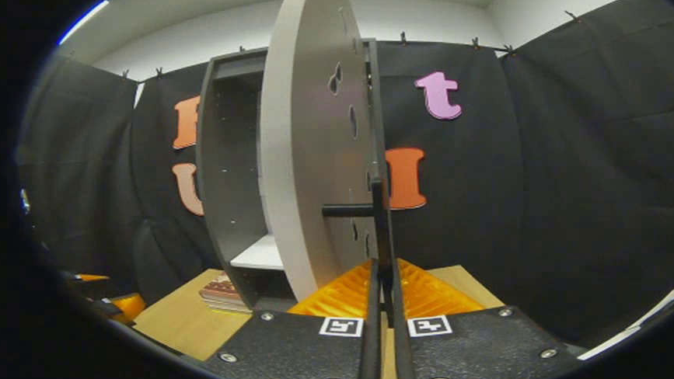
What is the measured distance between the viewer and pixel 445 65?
94.7cm

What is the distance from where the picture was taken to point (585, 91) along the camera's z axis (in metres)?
0.508

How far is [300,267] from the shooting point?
0.117 m

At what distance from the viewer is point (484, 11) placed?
1.541 metres

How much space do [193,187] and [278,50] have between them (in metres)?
1.153

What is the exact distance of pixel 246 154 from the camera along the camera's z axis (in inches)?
29.59

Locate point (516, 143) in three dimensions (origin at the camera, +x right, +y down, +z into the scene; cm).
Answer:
(80.8, -22.5, 88.8)

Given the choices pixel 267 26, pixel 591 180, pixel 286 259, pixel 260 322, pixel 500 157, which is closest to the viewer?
pixel 260 322

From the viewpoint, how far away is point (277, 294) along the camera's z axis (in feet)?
2.581

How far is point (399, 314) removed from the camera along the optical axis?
0.268 feet

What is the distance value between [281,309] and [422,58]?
130.2 cm

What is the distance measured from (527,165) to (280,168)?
1.166 m

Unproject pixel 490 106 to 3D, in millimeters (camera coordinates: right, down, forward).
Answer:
(691, -428, 911)

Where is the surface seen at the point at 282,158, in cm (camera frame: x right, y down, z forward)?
(-2.5, -1.5, 11.0)

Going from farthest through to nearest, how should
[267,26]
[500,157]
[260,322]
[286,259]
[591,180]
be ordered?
[267,26], [500,157], [591,180], [286,259], [260,322]

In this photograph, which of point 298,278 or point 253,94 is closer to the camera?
point 298,278

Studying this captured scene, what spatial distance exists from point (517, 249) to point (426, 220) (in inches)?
19.94

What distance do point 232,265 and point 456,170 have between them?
922 mm

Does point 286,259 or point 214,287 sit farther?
point 214,287

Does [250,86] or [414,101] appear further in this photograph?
[414,101]

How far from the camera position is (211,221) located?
537 mm

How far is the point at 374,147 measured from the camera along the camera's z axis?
0.436 metres

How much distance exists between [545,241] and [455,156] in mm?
622
